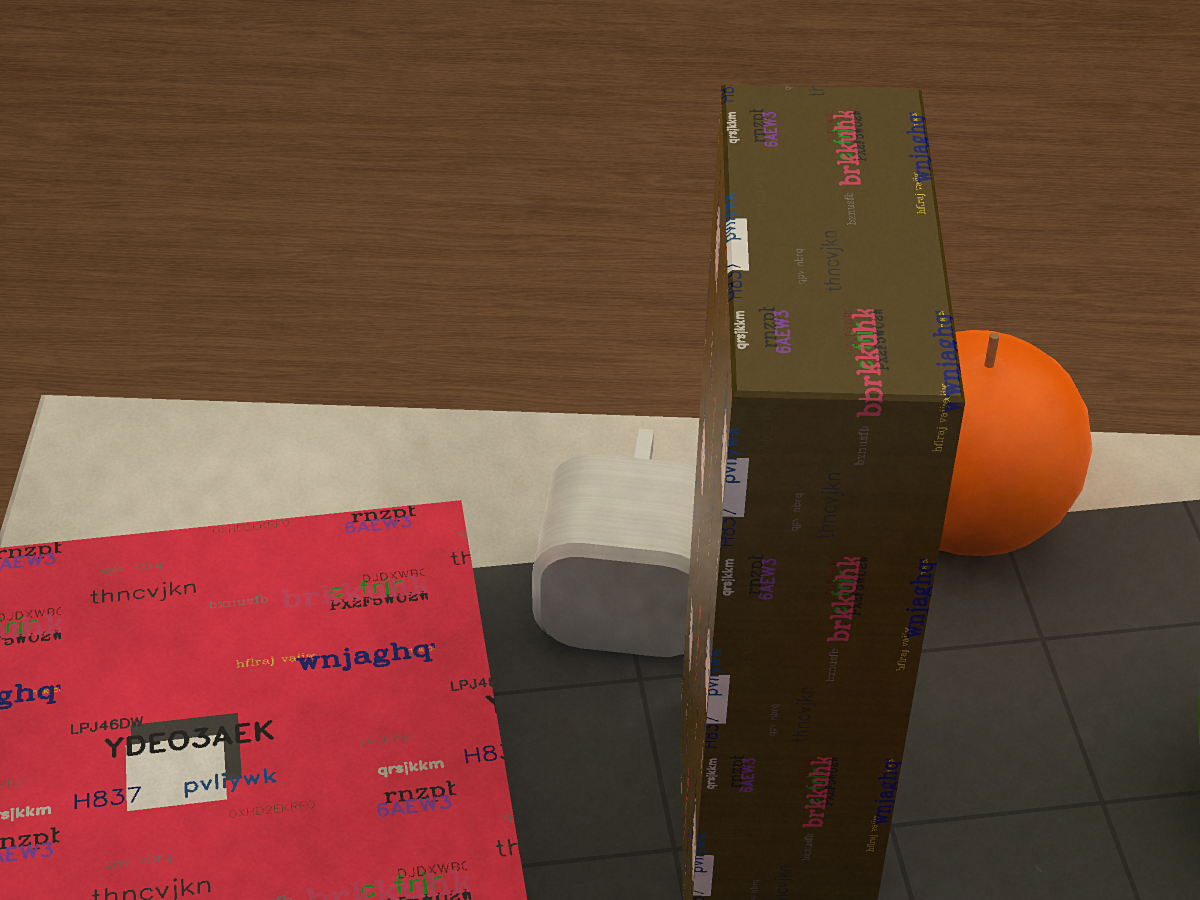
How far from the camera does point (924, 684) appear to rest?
1.946ft

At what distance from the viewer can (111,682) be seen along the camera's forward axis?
0.550 m

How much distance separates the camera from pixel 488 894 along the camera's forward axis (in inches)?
20.04

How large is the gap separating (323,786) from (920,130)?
206 mm

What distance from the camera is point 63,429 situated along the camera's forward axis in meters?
0.657

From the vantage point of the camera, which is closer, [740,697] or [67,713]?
[740,697]

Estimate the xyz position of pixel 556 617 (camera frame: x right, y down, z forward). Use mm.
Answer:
(-11, 43, 589)

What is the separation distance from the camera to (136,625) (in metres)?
0.563

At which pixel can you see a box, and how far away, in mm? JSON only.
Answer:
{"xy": [813, 489], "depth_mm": 404}

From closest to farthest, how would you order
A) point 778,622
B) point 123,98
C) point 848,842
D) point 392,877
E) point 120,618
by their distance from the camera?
point 778,622
point 848,842
point 392,877
point 120,618
point 123,98

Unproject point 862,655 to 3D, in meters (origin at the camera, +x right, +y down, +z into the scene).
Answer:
(0.050, 0.039, 0.435)

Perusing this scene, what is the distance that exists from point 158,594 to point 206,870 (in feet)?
0.278

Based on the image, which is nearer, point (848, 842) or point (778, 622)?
point (778, 622)

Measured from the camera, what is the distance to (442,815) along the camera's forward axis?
1.720 ft

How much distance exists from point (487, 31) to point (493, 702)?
5.991ft

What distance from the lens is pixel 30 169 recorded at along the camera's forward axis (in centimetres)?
213.6

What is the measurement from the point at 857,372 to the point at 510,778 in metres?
0.211

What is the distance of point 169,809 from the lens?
524mm
